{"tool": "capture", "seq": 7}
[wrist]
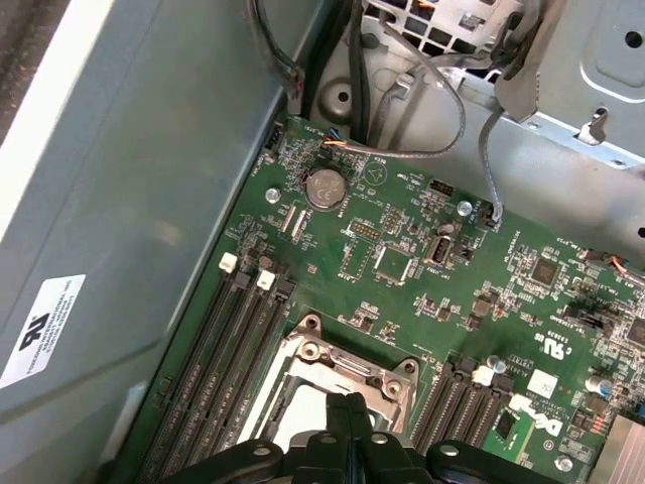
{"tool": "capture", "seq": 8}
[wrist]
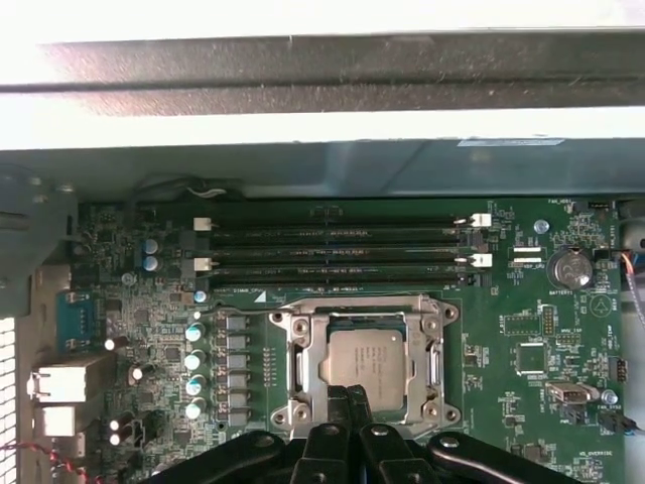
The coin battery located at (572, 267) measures 2.3 cm across.
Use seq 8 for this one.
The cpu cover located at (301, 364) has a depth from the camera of 21.1 cm.
